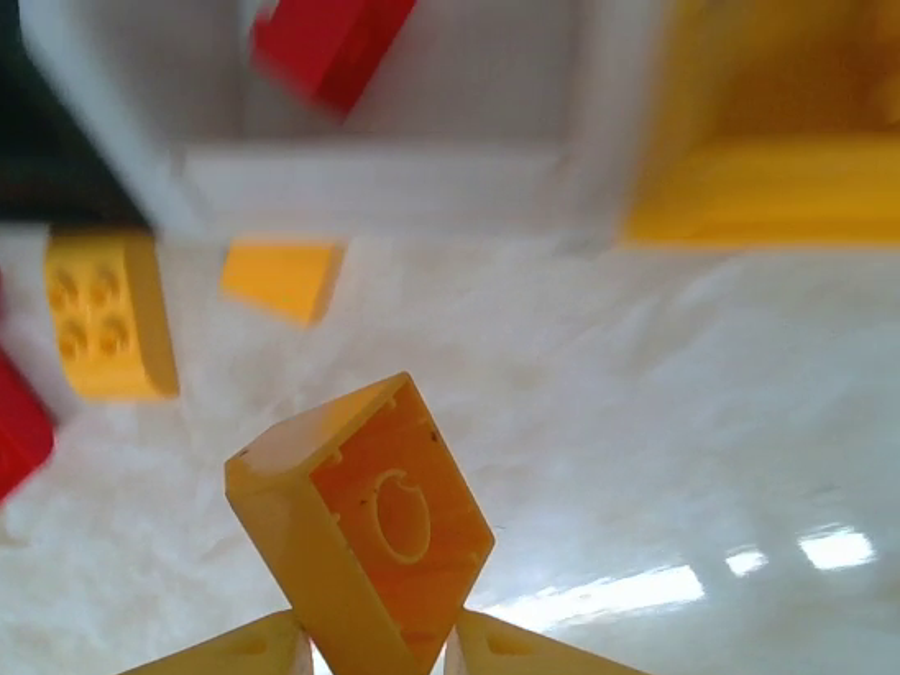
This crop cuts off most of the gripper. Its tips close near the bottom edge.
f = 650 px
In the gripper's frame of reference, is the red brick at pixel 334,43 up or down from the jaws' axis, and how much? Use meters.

up: 0.083 meters

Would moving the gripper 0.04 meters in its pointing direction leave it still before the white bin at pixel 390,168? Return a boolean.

true

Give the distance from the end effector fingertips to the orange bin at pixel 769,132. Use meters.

0.160 meters

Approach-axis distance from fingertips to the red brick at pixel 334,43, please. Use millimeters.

109 millimeters

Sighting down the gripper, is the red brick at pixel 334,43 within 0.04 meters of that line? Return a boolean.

false

